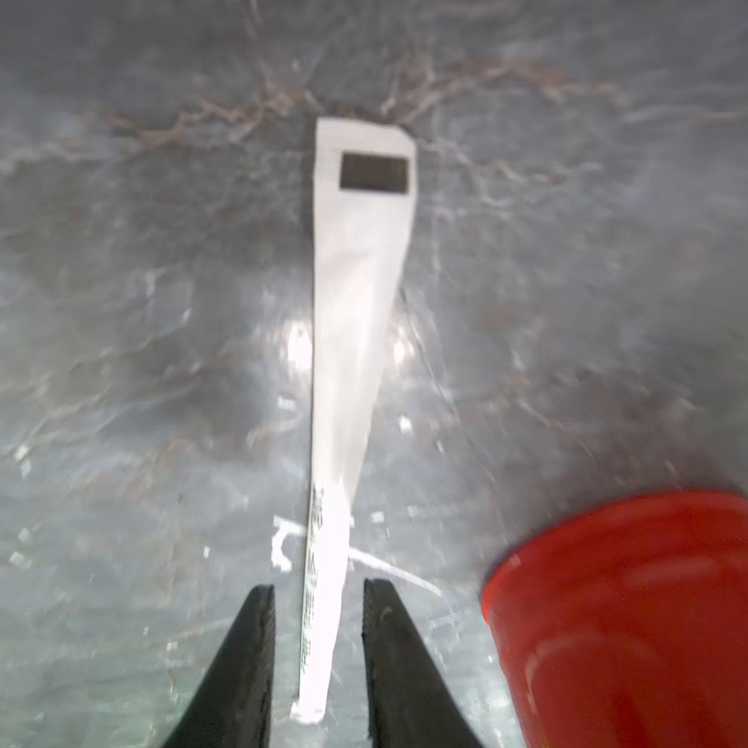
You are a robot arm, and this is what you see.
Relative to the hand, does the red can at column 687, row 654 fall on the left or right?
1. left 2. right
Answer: 2.
